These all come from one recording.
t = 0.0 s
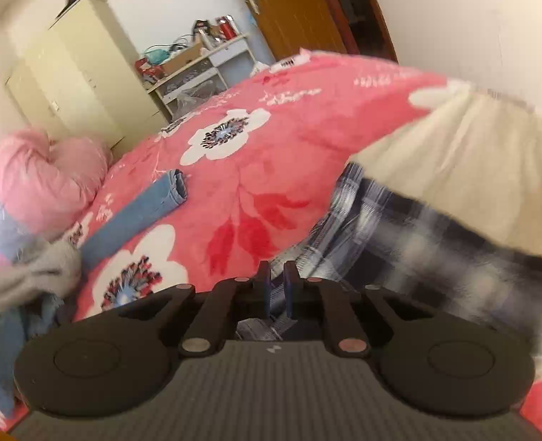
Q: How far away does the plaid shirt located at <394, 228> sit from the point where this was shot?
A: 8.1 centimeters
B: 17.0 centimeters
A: B
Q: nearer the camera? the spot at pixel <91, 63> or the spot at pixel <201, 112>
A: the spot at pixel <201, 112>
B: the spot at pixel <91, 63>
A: A
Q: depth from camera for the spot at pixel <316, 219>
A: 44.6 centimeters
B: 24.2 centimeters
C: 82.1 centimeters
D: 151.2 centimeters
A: B
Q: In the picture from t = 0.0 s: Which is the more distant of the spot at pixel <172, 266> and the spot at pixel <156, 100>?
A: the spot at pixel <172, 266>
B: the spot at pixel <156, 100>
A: B
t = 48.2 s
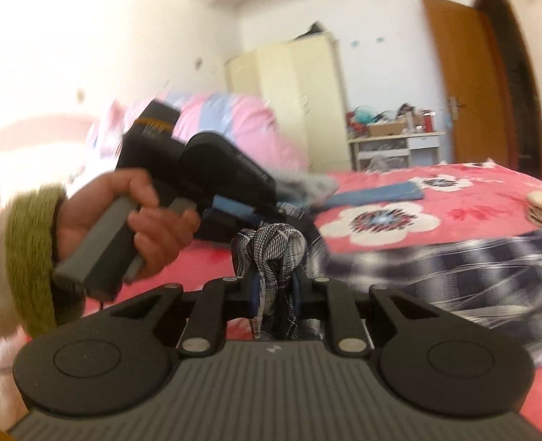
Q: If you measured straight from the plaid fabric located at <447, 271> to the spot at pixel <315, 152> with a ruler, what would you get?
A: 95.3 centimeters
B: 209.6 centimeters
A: B
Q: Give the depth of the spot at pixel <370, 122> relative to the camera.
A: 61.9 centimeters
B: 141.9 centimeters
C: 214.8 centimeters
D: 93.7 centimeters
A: C
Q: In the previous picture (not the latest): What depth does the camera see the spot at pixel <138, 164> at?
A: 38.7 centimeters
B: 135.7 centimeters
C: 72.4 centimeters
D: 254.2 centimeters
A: C
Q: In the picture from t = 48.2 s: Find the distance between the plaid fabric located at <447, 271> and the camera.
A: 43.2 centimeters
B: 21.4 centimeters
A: B
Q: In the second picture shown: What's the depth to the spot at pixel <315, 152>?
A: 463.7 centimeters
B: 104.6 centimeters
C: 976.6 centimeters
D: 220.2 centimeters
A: D
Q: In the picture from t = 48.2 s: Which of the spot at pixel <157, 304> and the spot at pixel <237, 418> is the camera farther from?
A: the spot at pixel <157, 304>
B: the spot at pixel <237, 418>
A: A
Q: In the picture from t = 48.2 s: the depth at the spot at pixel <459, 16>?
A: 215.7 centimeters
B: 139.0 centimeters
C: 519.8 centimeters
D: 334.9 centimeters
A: B
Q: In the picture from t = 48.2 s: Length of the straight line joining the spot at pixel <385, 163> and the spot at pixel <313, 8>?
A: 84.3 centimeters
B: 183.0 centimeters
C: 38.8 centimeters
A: B
